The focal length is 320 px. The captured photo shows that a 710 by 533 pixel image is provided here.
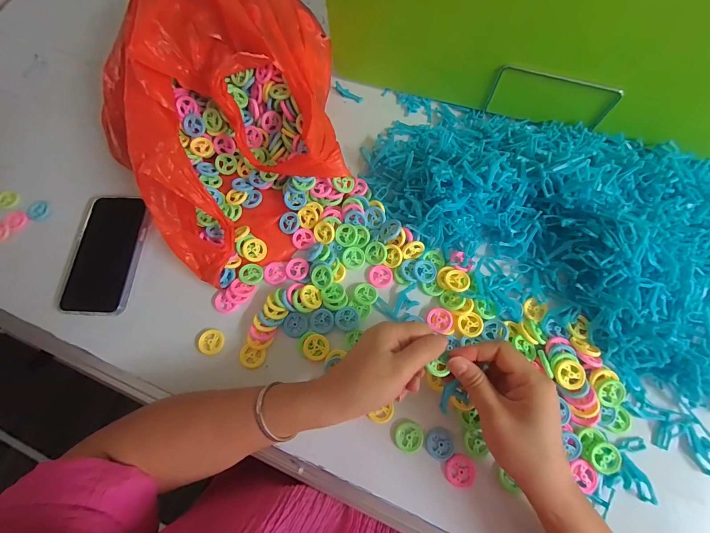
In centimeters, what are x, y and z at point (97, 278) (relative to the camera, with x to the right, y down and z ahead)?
(-33.4, 1.5, 41.0)

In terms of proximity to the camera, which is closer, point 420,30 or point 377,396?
point 377,396

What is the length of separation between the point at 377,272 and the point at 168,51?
1.261 feet

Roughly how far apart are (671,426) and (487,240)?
0.883 feet

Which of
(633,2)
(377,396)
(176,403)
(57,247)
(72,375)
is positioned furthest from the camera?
(72,375)

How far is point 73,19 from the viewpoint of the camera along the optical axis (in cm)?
68.8

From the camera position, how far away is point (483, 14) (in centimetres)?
50.1

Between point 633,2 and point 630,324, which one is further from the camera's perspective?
point 633,2

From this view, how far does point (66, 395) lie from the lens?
1.02 meters

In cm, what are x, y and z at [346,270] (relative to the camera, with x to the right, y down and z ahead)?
(-1.1, 0.5, 40.2)

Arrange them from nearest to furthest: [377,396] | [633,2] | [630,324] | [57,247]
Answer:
[377,396] → [630,324] → [633,2] → [57,247]

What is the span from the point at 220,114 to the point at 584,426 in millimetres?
574

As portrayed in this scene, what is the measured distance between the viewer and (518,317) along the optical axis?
369 mm

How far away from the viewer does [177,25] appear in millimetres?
404

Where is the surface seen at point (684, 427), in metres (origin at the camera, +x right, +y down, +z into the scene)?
(0.344, 0.168, 0.330)

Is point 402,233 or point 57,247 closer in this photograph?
point 402,233

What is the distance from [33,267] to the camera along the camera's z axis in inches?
19.55

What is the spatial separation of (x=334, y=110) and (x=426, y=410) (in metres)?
0.44

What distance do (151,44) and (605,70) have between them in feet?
2.10

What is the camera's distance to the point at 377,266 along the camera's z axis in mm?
402

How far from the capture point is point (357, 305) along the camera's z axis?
0.39m

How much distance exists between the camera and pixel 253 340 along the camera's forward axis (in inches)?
14.63

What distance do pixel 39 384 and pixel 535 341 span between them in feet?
4.44
